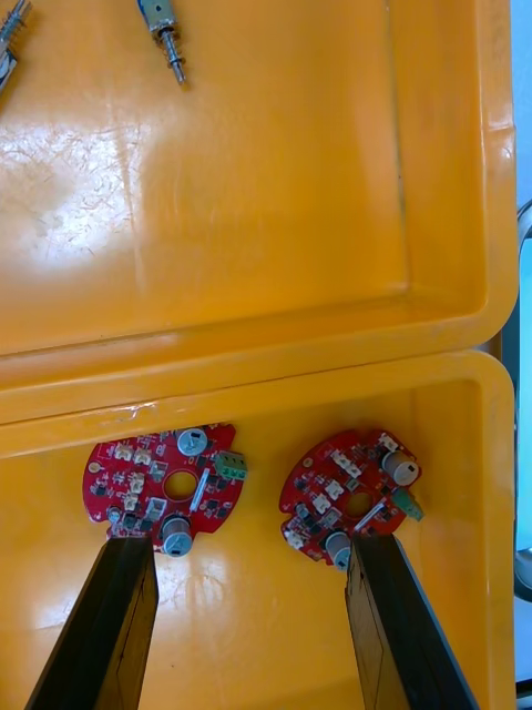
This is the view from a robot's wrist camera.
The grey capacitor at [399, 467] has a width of 0.015 metres.
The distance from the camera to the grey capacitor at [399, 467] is 0.250 metres.
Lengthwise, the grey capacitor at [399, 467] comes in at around 0.021 metres.
